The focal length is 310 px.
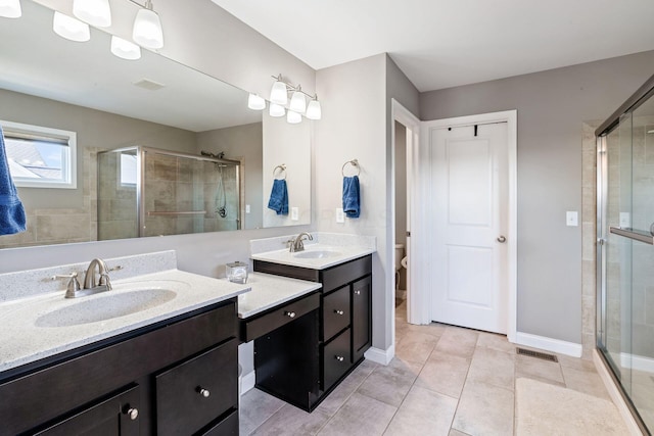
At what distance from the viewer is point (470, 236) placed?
2.95m

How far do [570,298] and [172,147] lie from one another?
310 cm

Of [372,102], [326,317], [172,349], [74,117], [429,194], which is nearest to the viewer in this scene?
[172,349]

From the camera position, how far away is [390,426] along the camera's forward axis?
170 cm

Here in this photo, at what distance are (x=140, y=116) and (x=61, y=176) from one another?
17.1 inches

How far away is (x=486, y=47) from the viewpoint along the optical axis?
7.32 ft

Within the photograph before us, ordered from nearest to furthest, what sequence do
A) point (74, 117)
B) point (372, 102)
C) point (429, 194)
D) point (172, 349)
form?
point (172, 349) → point (74, 117) → point (372, 102) → point (429, 194)

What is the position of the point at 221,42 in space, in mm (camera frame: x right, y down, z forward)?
(-623, -1035, 1823)

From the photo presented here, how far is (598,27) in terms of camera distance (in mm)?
1979

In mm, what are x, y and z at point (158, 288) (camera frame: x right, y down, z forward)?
(-710, 298, 1309)

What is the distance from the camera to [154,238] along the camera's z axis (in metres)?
1.54

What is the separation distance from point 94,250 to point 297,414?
1373mm

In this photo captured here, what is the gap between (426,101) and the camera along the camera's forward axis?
10.0 feet

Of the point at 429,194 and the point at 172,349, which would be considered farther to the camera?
the point at 429,194

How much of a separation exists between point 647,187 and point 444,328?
188 centimetres

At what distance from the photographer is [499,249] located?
2828mm

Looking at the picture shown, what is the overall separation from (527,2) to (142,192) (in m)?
2.31

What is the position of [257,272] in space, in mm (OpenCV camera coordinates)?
(-471, 364, 2082)

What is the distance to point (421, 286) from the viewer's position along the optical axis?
3.08 meters

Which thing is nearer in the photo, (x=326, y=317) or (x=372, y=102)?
(x=326, y=317)

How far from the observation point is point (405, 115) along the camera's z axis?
270 cm

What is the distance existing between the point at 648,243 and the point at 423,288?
5.68 feet

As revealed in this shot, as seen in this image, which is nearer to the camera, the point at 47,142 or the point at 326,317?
the point at 47,142
